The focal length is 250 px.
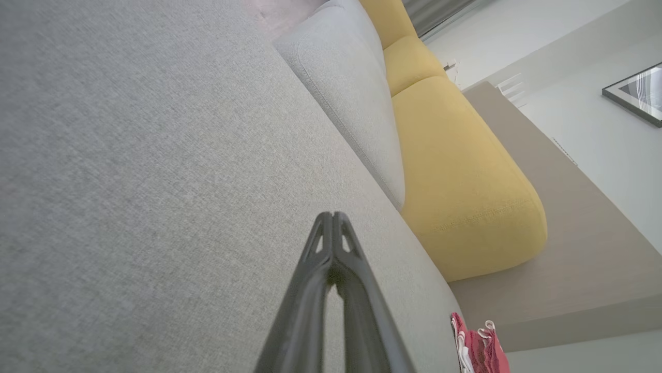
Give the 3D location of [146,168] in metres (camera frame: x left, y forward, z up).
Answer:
(0.106, 0.143, 0.017)

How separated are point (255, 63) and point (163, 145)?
17.8 cm

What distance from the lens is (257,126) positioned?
0.781ft

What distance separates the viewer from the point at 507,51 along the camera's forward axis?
5.703 ft

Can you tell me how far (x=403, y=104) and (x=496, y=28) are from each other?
5.003 feet

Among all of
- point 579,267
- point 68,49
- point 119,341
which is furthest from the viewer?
point 579,267

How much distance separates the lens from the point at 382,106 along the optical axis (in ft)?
2.993

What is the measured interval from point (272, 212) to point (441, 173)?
0.788 m

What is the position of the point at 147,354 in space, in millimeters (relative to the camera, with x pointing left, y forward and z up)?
(87, 116, -74)

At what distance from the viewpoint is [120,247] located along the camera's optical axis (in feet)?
0.398

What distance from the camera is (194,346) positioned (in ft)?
0.436

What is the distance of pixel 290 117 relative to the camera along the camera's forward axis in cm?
29.8

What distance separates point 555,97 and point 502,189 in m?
1.429

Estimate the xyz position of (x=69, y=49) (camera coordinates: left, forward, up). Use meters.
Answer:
(0.146, 0.131, 0.083)

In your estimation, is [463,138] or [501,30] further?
[501,30]

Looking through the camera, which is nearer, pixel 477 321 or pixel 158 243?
pixel 158 243

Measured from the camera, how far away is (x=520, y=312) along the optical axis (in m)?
0.744

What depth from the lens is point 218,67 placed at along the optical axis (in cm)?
22.7

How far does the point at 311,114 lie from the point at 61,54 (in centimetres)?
26.5

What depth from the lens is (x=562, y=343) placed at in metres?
0.791

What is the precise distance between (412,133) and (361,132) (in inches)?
23.36

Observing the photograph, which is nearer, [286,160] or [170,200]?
[170,200]

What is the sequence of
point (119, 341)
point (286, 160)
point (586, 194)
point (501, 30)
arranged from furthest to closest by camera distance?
point (501, 30) > point (586, 194) > point (286, 160) > point (119, 341)
